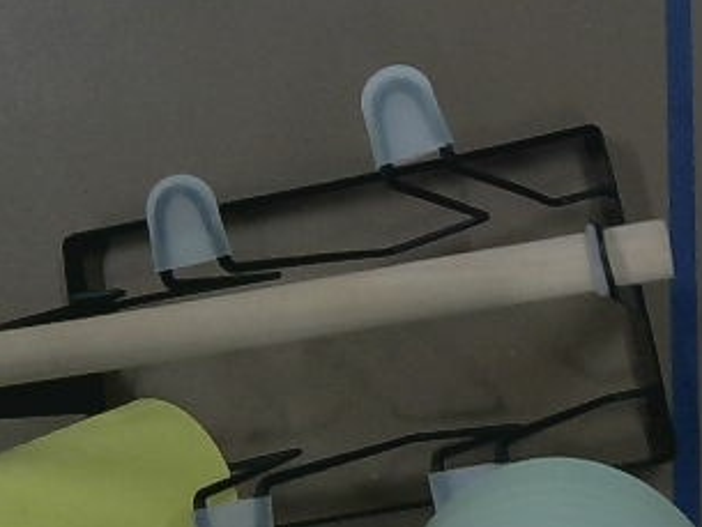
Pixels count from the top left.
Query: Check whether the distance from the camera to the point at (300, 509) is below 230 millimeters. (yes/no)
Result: no
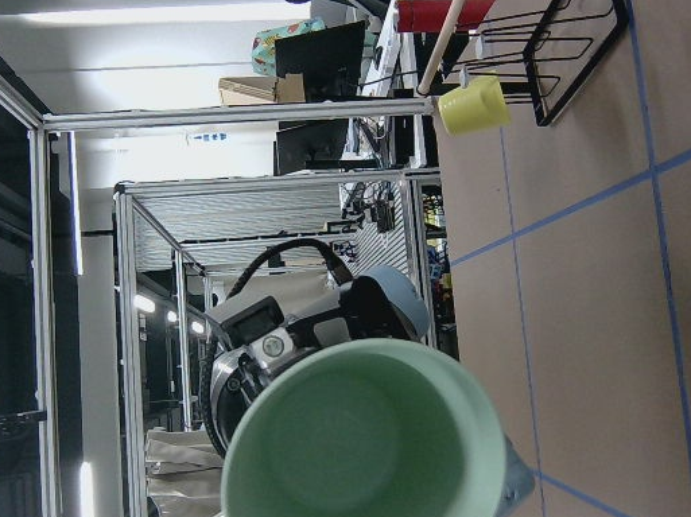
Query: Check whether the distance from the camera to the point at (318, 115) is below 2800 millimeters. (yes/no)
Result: yes
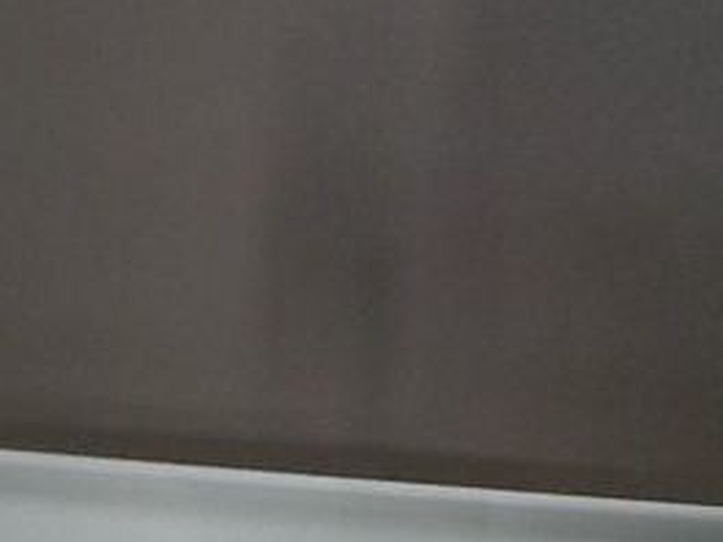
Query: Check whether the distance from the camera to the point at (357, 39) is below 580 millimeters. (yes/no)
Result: yes
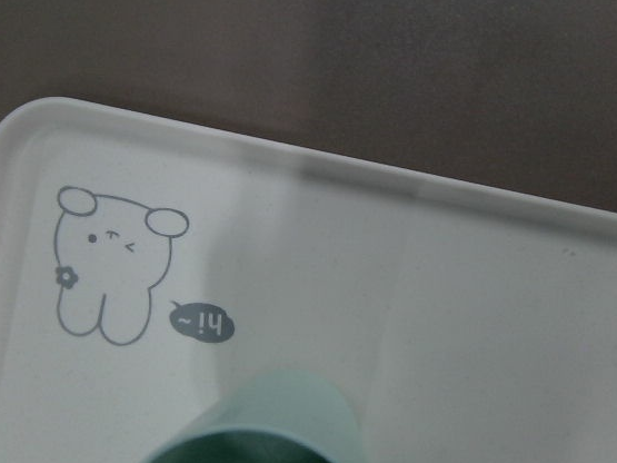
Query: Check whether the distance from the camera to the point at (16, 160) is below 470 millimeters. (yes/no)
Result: yes
